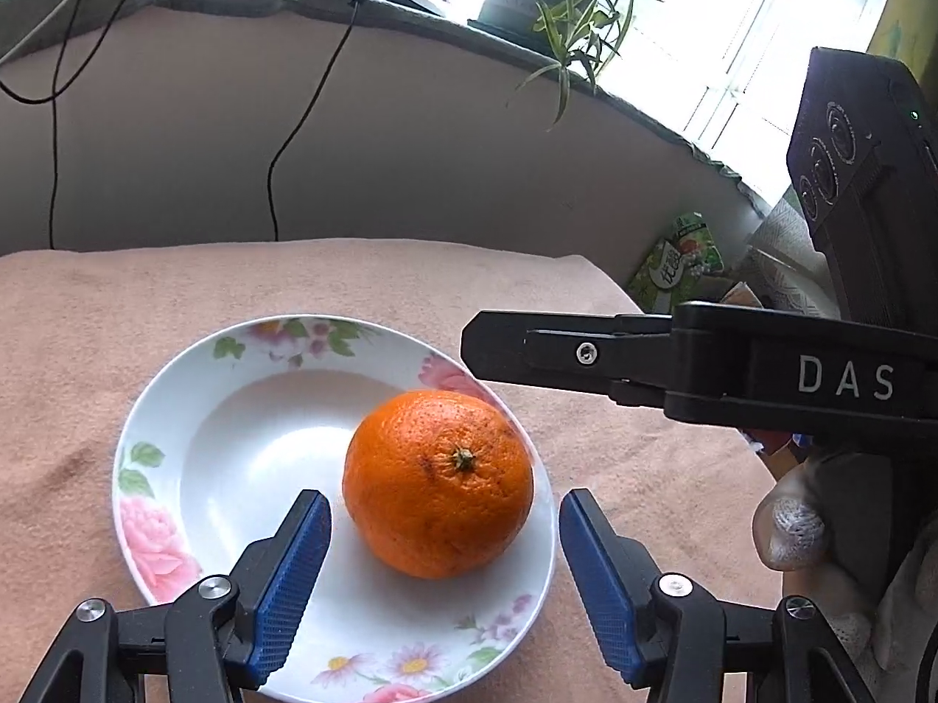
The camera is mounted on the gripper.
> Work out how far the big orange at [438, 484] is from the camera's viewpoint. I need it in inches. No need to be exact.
6 inches from the camera.
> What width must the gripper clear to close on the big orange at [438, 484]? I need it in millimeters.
Roughly 70 millimeters.
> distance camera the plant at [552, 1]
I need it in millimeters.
Close to 343 millimeters.
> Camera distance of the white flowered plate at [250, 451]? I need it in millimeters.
It's roughly 183 millimeters from the lens.
